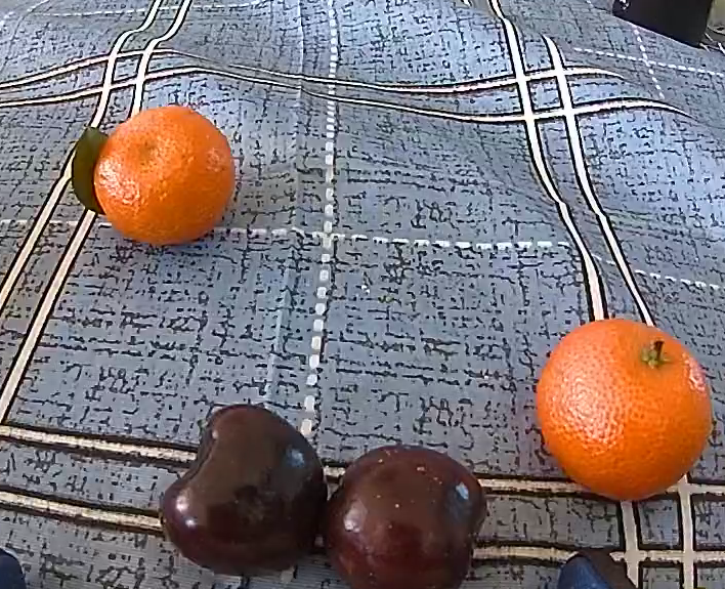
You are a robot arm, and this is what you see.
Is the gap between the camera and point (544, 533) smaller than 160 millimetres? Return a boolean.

true

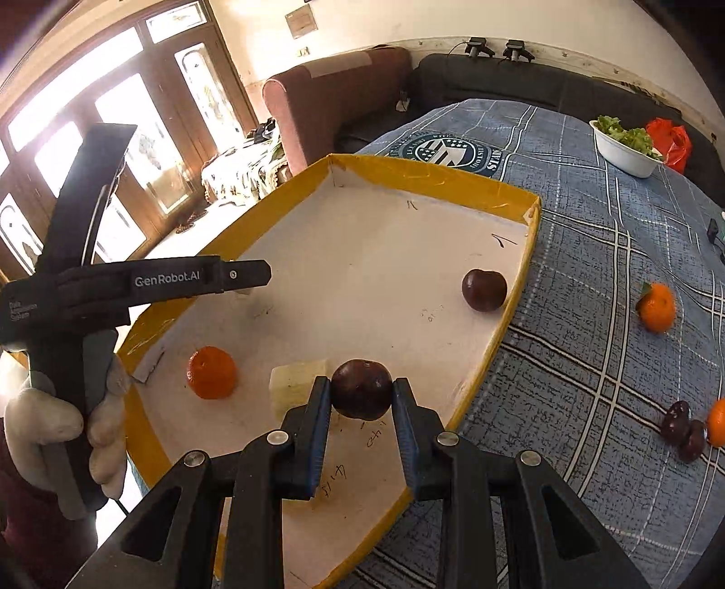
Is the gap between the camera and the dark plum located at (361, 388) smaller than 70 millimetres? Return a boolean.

false

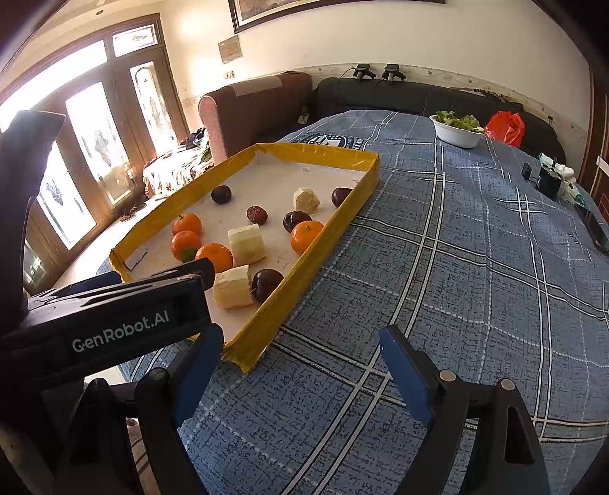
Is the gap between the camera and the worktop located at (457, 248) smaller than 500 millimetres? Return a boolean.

true

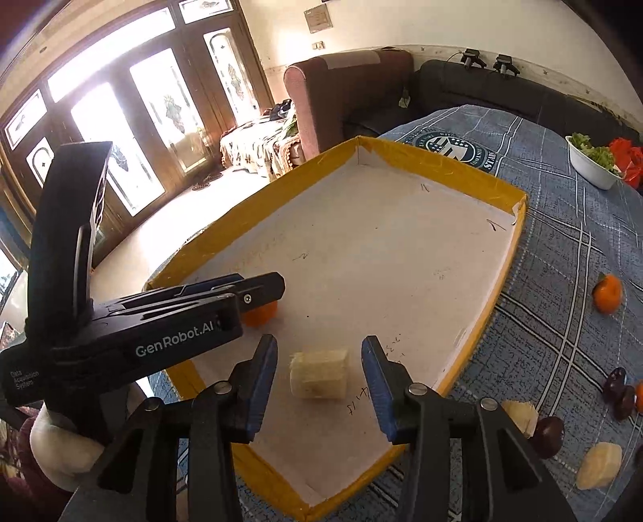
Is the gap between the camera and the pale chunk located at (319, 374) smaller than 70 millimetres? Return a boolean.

false

